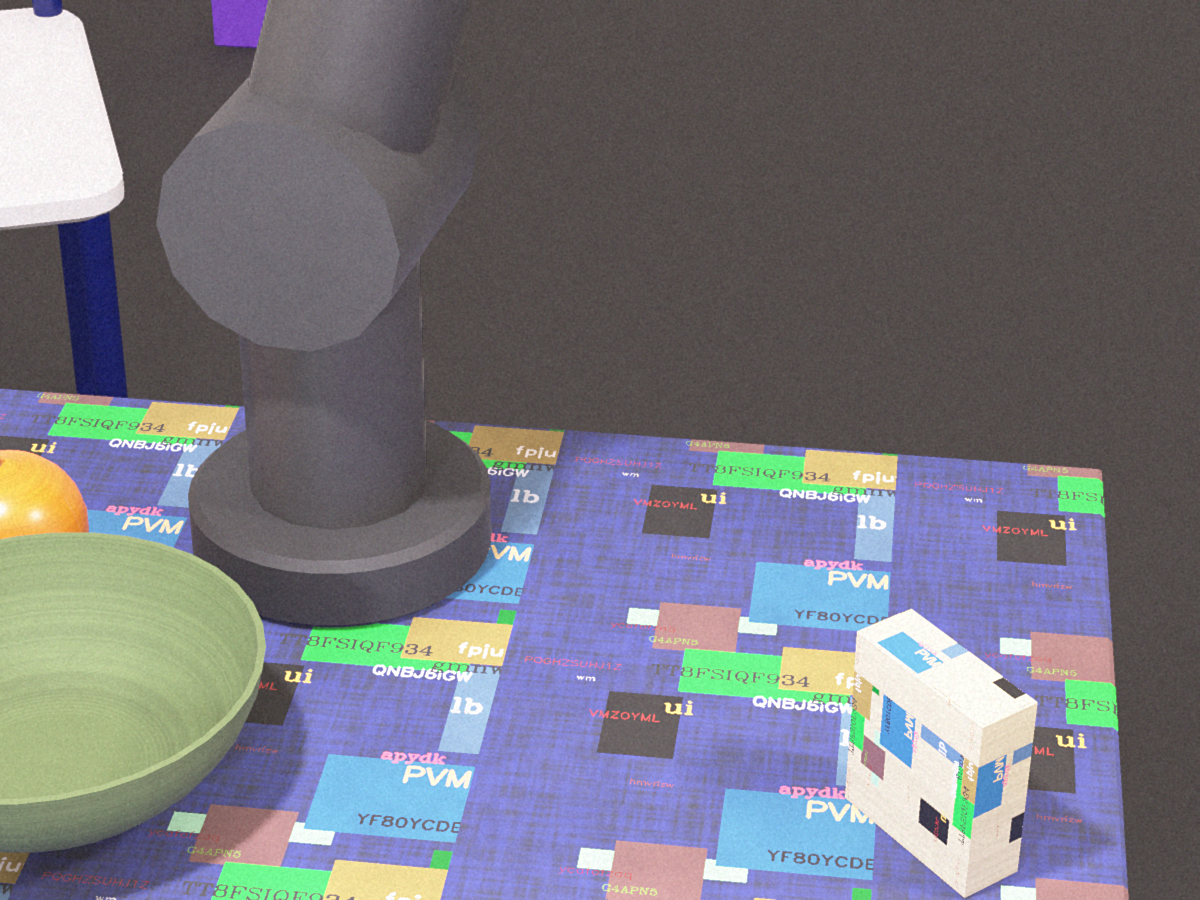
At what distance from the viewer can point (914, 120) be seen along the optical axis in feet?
11.30

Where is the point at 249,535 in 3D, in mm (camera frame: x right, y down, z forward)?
(-152, 37, 1144)

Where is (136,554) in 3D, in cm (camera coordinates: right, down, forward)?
(-19.3, 4.3, 109.9)

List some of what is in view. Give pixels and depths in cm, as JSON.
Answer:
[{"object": "box", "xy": [939, 751], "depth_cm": 98.5}]

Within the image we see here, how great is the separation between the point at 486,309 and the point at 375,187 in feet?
6.47

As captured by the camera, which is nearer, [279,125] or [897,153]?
[279,125]

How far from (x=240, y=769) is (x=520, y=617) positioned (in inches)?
6.01

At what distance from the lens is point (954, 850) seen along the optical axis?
1.00m

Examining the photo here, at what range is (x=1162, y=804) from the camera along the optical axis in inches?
89.46

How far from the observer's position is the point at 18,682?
109.5cm

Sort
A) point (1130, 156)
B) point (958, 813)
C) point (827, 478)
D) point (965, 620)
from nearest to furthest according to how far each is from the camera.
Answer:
point (958, 813) < point (965, 620) < point (827, 478) < point (1130, 156)

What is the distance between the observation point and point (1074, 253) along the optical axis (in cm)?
313.3

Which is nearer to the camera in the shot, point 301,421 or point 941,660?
point 941,660

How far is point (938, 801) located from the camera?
996 millimetres

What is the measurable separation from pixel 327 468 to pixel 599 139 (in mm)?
2298

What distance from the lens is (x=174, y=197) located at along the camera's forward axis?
105.9 cm

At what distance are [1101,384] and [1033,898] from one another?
192.6cm

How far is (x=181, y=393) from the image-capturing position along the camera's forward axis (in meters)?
2.84
